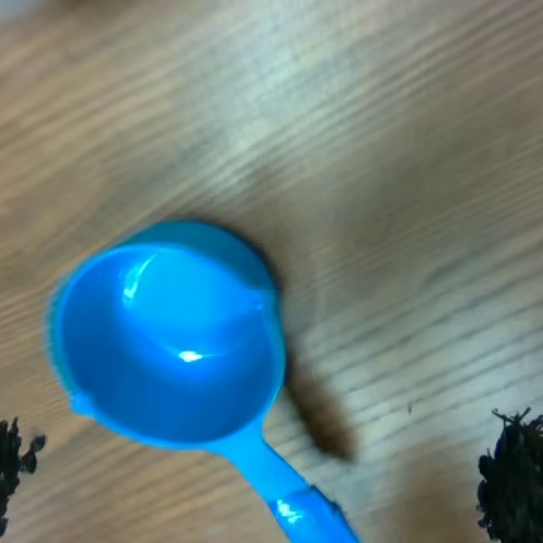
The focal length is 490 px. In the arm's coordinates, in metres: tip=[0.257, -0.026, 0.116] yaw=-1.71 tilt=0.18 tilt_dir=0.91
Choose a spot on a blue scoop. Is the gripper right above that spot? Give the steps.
Blue scoop: at (166, 346)
Going straight down, the gripper lands at: (304, 252)
Gap right in the picture ≈ -0.063 m
Gap up in the picture ≈ -0.047 m
Picture right, in the arm's axes = (cos(yaw), sin(yaw)) = (cos(-1.71), sin(-1.71)) = (-0.139, -0.990)
Picture up, in the arm's axes = (-sin(yaw), cos(yaw)) = (0.990, -0.139)
Move = gap right * picture right + gap up * picture up = -0.063 * (-0.139, -0.990) + (-0.047) * (0.990, -0.139) = (-0.038, 0.069) m
Goal = tip + move = (0.257, -0.026) + (-0.038, 0.069) = (0.219, 0.043) m
Length of the move = sqrt((-0.038)^2 + 0.069^2) = 0.079 m
Lined up (within 0.02 m)? 0.079 >= 0.02, so no
